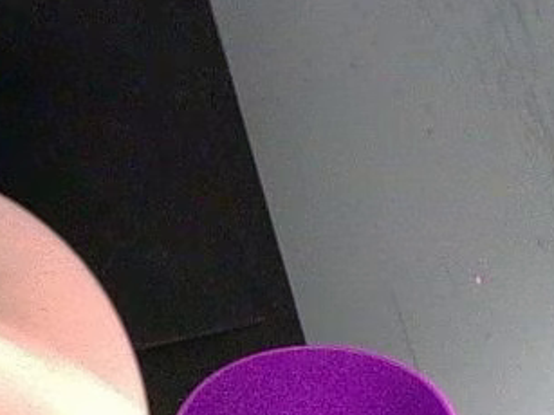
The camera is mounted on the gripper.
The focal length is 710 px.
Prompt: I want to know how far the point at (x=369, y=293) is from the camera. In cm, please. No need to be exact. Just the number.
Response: 76

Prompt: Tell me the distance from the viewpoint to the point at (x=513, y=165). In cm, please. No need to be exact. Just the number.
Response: 69

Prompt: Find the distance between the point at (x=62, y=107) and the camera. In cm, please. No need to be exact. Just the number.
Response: 36

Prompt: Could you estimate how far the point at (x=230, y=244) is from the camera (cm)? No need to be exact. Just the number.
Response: 43

